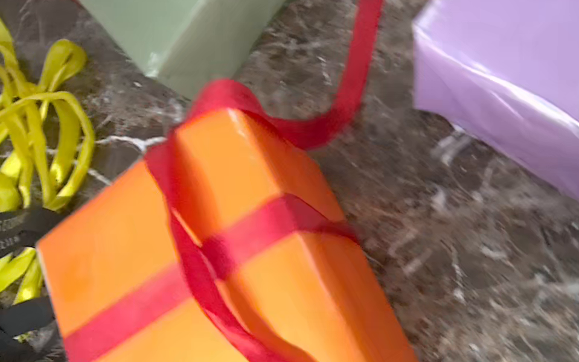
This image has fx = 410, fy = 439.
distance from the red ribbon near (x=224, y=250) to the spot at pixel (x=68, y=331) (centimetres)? Close to 9.6 centimetres.
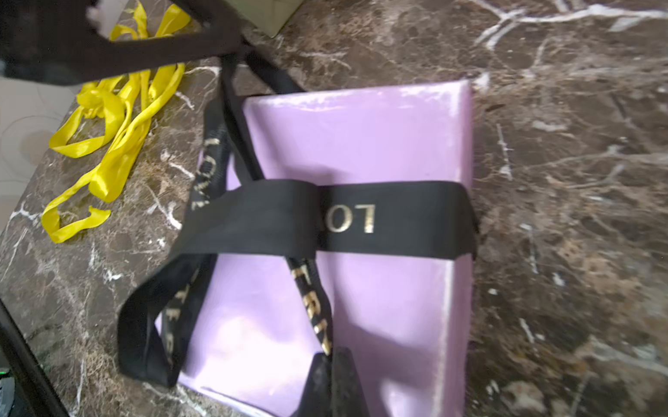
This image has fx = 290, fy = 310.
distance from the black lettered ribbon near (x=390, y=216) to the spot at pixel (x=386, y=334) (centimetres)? Close to 3.8 centimetres.
